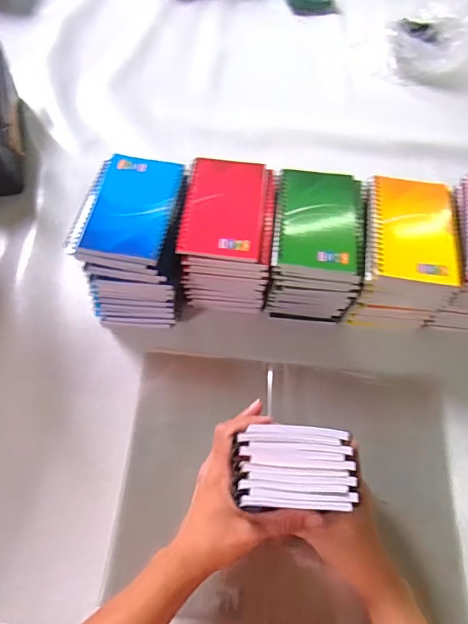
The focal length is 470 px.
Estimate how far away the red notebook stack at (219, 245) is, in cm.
55.3
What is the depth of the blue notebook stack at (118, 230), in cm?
53.3
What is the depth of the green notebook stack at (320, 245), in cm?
55.7
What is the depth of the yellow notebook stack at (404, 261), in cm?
53.7
